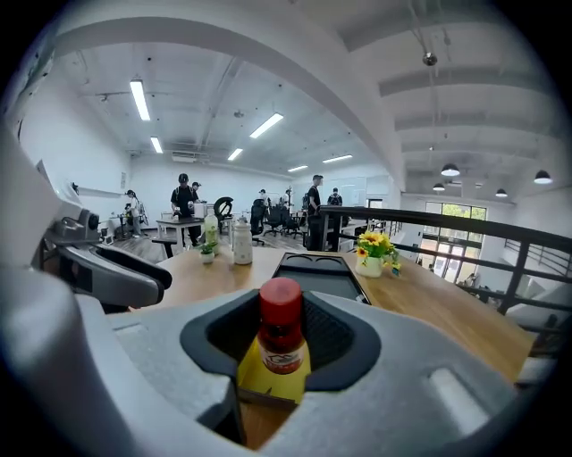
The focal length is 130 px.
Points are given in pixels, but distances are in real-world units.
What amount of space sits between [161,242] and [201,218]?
120.4 centimetres

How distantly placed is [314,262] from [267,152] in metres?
5.88

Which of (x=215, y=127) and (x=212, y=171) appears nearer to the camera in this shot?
(x=215, y=127)

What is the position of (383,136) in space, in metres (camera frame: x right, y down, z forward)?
(1.925, -1.757, 1.968)

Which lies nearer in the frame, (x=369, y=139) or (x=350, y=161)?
(x=369, y=139)

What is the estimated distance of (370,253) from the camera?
0.41m

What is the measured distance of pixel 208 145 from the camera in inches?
171.67

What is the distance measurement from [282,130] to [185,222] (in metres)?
3.91

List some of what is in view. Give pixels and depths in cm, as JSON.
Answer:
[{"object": "bottle", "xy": [279, 336], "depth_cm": 8.6}]

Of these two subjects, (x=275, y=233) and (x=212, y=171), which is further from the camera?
(x=212, y=171)

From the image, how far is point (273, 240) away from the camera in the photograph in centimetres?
360.3

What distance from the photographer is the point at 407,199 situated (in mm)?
4340

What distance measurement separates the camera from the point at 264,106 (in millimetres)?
2675

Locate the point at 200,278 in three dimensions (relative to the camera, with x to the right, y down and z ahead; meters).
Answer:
(-0.277, 0.170, 0.394)

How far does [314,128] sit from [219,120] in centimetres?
279.8

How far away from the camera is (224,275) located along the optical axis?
430mm

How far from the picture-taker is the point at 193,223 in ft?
5.92

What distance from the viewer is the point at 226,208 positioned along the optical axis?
1.03 meters
